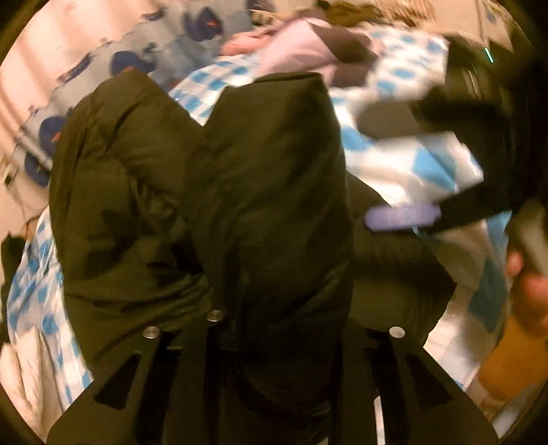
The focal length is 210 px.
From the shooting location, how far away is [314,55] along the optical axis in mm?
345

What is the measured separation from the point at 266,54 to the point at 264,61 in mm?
29

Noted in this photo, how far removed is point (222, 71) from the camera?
0.577 m

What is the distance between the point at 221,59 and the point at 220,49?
27.3cm

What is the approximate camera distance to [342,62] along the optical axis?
339 millimetres

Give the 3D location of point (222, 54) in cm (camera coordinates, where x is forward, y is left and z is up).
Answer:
(75.6, 23.5, 81.3)

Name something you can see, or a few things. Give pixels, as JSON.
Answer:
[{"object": "blue-and-white checked bedding", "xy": [428, 164]}, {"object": "dark puffer jacket", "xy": [219, 192]}]

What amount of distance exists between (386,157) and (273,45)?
1.445 feet

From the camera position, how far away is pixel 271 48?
397 millimetres

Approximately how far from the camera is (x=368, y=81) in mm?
315

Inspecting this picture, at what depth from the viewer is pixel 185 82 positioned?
581mm

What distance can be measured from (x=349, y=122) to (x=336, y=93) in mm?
114

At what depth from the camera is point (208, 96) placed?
53.5 cm

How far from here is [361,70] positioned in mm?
324

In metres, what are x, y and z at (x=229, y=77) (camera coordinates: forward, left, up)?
(0.561, 0.136, 0.479)
